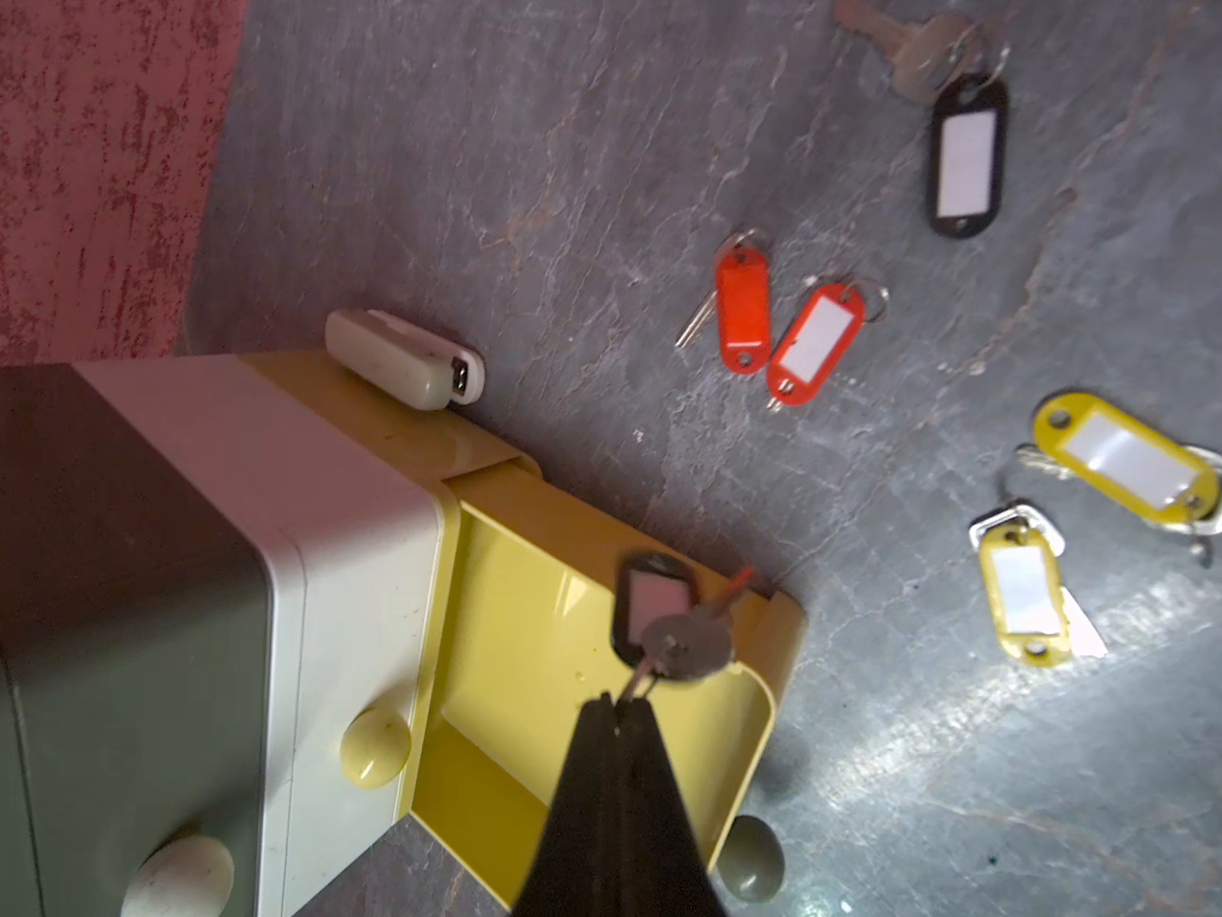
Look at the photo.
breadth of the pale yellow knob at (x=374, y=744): 2.9 cm
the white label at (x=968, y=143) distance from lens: 18.0 cm
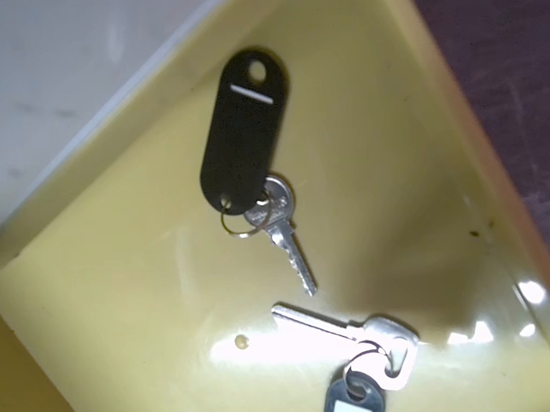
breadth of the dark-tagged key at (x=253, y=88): 2.2 cm
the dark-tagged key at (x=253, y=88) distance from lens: 11.6 cm
